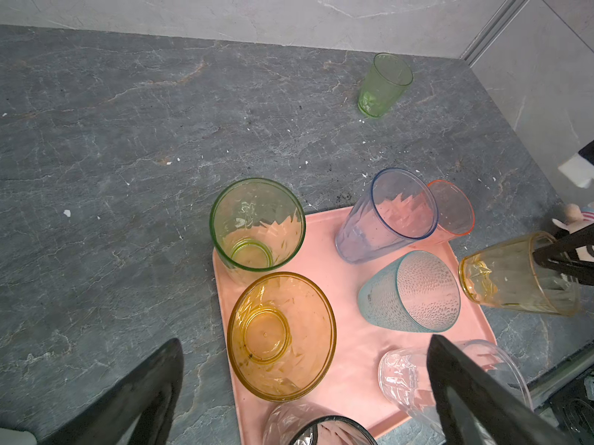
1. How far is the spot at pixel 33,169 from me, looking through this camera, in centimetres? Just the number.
33.1
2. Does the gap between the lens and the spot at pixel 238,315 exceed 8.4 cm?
yep
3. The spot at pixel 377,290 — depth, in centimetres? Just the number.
29.3
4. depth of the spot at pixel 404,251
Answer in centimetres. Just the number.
41.0
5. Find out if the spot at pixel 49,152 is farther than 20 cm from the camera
yep
